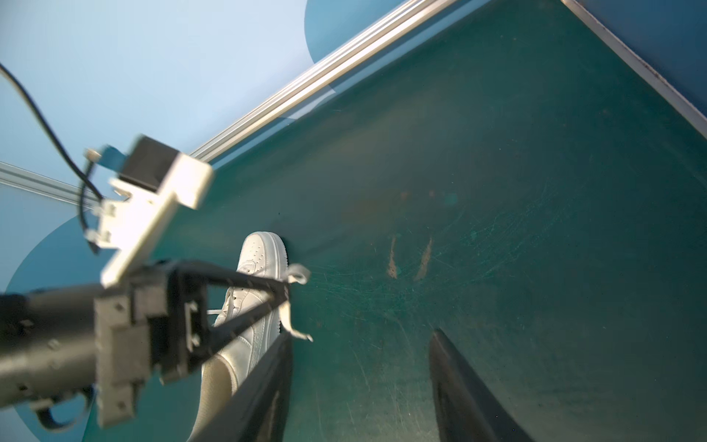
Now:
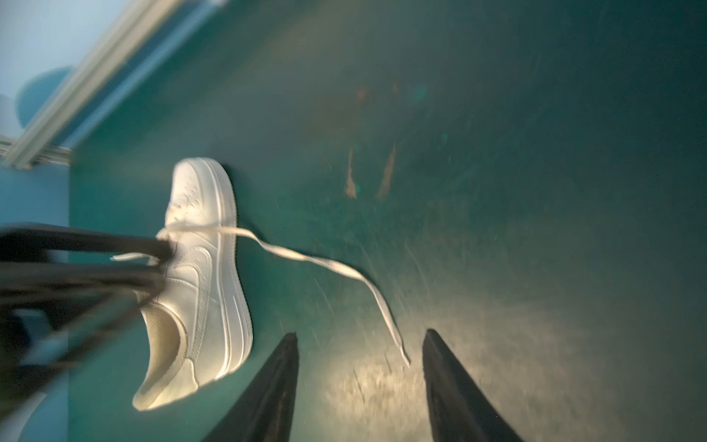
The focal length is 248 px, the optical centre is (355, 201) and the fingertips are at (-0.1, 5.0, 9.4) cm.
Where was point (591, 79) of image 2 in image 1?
[589, 202]
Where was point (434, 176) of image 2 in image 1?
[465, 267]
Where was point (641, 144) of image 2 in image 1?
[638, 257]
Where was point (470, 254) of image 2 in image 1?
[500, 340]
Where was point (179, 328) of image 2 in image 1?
[232, 382]
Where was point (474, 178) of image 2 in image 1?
[501, 272]
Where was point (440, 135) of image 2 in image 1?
[470, 233]
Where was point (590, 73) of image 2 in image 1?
[588, 198]
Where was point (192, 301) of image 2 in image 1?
[246, 358]
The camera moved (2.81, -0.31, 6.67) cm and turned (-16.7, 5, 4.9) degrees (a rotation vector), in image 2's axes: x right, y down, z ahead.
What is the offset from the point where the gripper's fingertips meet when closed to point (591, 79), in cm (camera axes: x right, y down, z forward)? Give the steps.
Same point in image 1: (589, 202)
Lens distortion: small
Corrected for the turn = (589, 202) rotated by (16.7, -5, -4.9) degrees = (558, 111)
Parallax in x = 558 - 591 = -33 px
Pixels from centre = 558 - 355 = 203 px
Depth = (focal length * move right - pixels from centre * move ahead) / parallax = (248 * 2.81 - 203 * 6.67) / (-33) = (696.88 - 1354.01) / (-33) = -657.13 / (-33) = 19.9 cm
Right of the camera: about 19.0 cm
Down from the camera: about -9.1 cm
From the fingertips = (right, down, depth) - fingertips = (19.0, -9.1, 19.9) - (-0.1, 5.0, 9.4) = (19.1, -14.1, 10.5) cm
Would closing now pinch that exact spot? no
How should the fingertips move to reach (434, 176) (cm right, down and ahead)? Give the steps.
Same point in image 1: (465, 267)
Lens distortion: small
Corrected for the turn = (465, 267) rotated by (16.7, -5, -4.9) degrees = (439, 184)
Parallax in y = 184 - 176 = 8 px, too small to triangulate
Depth by eye: about 24.8 cm
Right of the camera: about 7.9 cm
Down from the camera: about -2.3 cm
From the fingertips = (right, down, depth) - fingertips = (7.9, -2.3, 24.8) - (-0.1, 5.0, 9.4) = (8.0, -7.3, 15.4) cm
Would closing now pinch that exact spot? no
